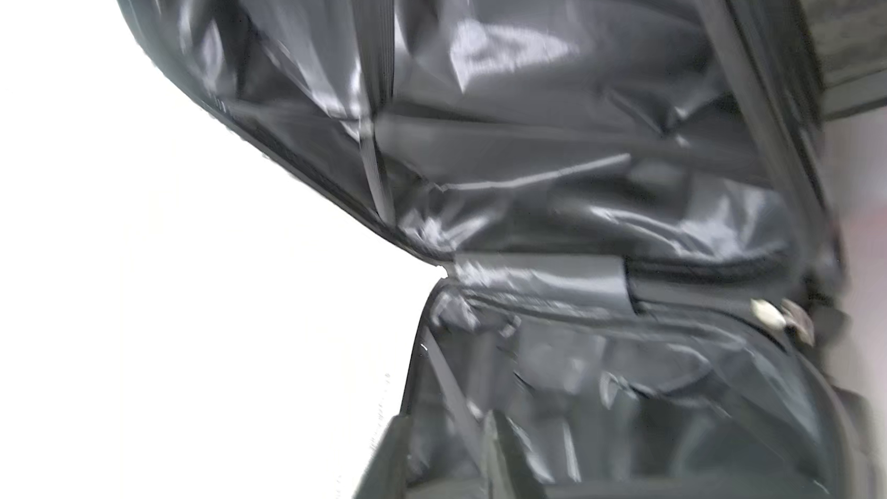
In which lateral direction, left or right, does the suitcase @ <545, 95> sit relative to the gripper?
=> Right.
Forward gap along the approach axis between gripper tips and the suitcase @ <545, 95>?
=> 0.174 metres.
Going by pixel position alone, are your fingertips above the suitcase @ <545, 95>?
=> No.
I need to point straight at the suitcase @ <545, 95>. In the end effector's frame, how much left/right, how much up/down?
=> 0.065 metres to the right and 0.059 metres up.
